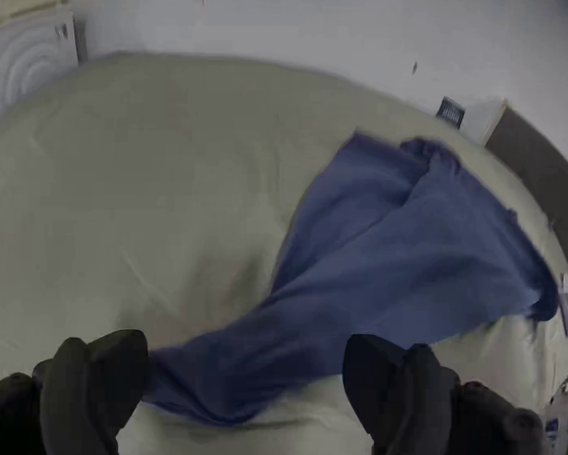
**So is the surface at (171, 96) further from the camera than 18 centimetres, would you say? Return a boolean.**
True

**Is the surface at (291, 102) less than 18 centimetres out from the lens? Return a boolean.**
False

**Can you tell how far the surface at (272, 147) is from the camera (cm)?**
26.7 centimetres

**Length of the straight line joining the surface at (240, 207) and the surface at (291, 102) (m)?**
0.306 metres

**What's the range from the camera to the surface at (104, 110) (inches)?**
10.3 inches

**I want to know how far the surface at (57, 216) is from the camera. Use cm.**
13.6 centimetres

